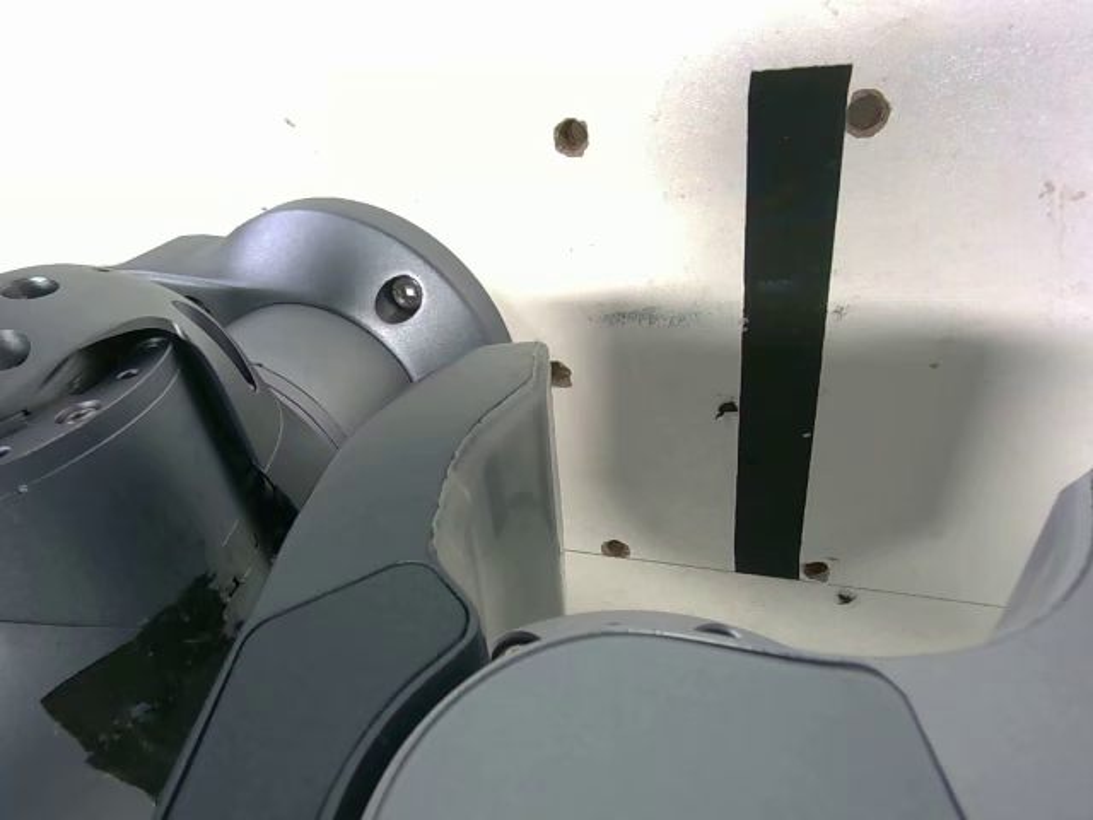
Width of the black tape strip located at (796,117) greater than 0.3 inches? Yes.
